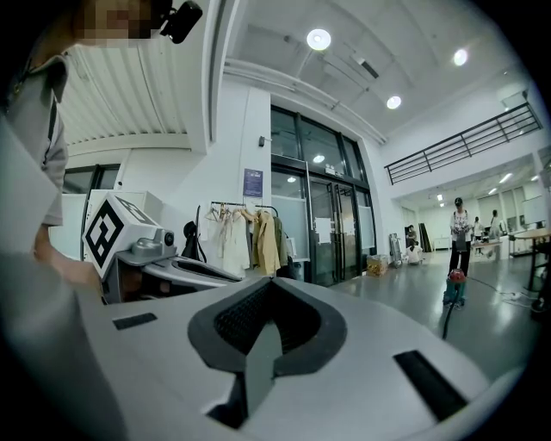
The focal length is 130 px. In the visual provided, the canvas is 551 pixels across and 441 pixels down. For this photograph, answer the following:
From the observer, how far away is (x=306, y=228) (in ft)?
8.443

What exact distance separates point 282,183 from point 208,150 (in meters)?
1.483

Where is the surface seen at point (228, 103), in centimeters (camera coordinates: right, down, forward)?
(-85.8, -221.0, 205.3)

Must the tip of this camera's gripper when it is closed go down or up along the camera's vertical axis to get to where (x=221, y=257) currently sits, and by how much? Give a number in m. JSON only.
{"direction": "down", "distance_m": 0.479}

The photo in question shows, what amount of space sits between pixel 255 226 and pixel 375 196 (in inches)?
160.15

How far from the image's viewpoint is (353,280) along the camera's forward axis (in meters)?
2.710

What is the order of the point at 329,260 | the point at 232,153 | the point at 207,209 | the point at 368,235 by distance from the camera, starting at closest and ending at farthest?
the point at 207,209
the point at 232,153
the point at 329,260
the point at 368,235

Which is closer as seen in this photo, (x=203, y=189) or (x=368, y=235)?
(x=203, y=189)

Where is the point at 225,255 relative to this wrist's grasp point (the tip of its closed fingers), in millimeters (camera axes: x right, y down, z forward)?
(-553, 428, 1372)

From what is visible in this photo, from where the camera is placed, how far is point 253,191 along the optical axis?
1.934 meters

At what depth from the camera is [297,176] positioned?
9.098 feet

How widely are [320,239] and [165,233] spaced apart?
282.3cm

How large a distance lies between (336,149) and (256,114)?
2695 mm

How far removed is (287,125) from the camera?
3.060m

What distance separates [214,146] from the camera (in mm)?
1830

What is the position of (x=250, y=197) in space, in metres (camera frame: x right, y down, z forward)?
(-0.322, -0.260, 1.899)

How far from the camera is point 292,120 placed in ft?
10.390

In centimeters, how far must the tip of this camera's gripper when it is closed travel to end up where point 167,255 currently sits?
12.7

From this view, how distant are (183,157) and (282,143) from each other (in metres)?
2.169

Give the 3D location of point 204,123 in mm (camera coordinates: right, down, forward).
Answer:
(-787, -1071, 1242)

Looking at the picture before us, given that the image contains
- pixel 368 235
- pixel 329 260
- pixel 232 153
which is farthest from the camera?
pixel 368 235

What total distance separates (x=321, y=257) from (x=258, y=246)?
1.744 m

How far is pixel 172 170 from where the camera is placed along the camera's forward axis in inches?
61.06

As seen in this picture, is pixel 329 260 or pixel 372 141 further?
pixel 372 141

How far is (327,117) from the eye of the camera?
3218 mm

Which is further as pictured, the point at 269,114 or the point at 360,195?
the point at 360,195

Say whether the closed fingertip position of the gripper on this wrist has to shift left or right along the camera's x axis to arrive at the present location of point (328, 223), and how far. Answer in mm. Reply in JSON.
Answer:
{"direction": "right", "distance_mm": 1281}
